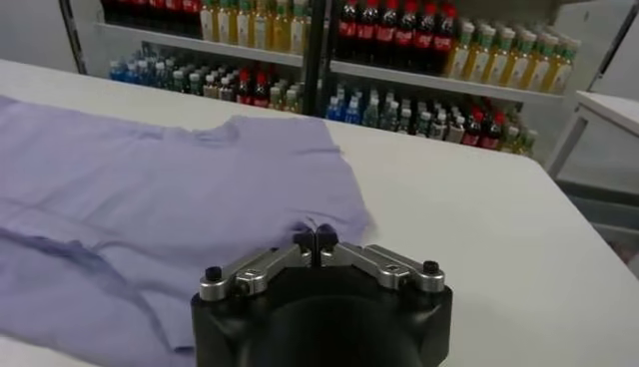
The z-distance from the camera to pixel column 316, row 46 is 1.17m.
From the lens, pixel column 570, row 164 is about 2.05m away.
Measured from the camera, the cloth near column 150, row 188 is 0.35m away.
